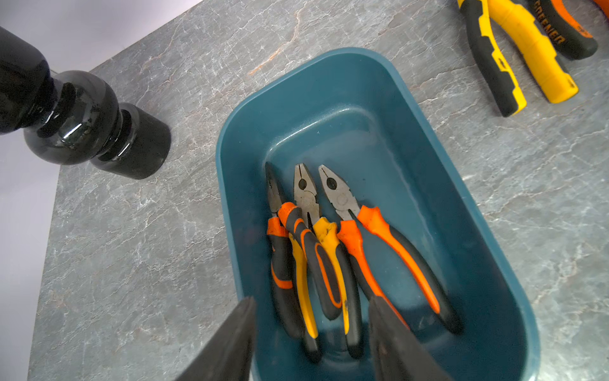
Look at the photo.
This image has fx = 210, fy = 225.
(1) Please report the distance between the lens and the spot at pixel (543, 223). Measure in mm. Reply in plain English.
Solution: The camera is 164 mm from the spot at pixel (543, 223).
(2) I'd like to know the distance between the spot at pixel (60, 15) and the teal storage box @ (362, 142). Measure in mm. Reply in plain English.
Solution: It's about 585 mm.
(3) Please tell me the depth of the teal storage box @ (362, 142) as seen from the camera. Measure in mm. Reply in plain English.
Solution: Roughly 223 mm from the viewpoint.
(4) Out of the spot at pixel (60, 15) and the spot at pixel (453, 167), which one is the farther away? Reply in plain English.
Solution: The spot at pixel (60, 15) is more distant.
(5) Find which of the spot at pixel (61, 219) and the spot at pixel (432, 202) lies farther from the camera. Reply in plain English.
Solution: The spot at pixel (61, 219) is farther.
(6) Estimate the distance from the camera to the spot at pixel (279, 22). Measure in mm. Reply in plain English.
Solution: The spot at pixel (279, 22) sits about 303 mm away.
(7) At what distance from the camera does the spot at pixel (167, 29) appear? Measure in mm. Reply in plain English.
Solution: That's 388 mm.
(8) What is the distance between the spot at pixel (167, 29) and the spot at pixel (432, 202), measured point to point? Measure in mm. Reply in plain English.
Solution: Roughly 501 mm in a straight line.
